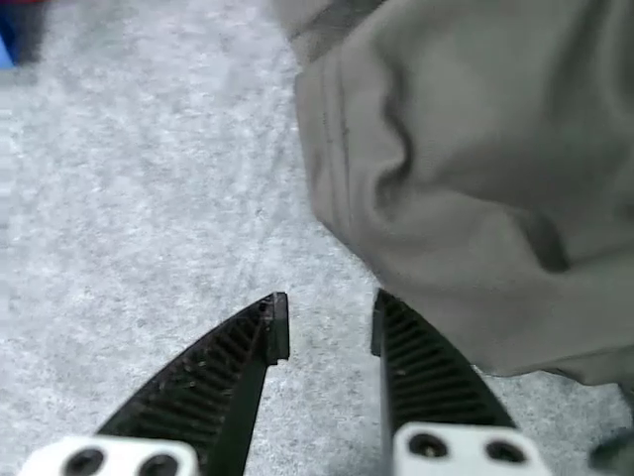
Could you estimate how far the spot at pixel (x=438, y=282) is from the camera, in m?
Its depth is about 0.196 metres.
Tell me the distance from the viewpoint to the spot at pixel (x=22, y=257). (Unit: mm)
It's about 208 millimetres away.
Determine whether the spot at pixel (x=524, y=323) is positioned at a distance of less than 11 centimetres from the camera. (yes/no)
No.
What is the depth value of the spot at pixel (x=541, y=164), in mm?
Maybe 181 millimetres.
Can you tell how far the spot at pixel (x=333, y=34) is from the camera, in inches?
7.1 inches from the camera.
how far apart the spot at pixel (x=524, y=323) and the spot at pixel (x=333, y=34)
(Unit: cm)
About 14.7 centimetres, straight-line.
